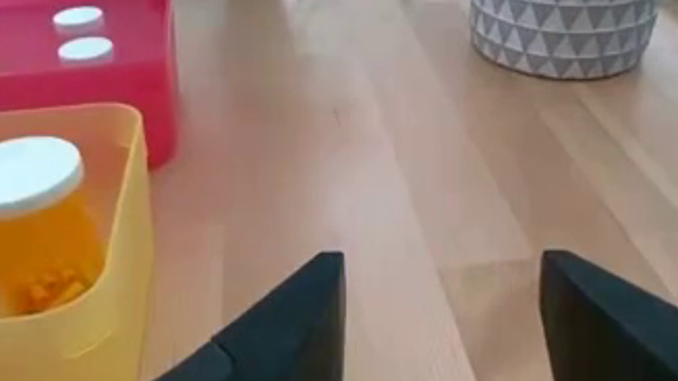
Need depth of pixel 86,270 from the camera. (Unit: inches) Number only.
11.1
In this picture, how far from the camera is pixel 183,1? (Unit: inches) Number only.
23.4
If you measured straight from pixel 86,270 to pixel 264,65 with a ruler, what would you get? (Unit: inches) Number only.
9.4
